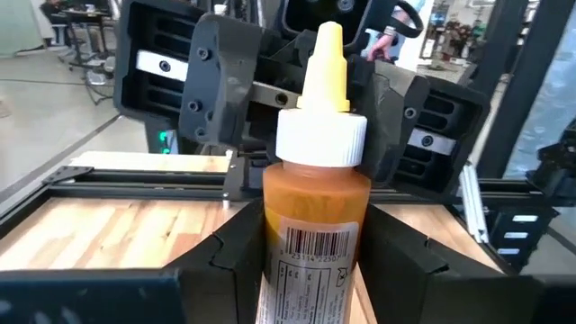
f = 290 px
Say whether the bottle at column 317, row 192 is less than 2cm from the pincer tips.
no
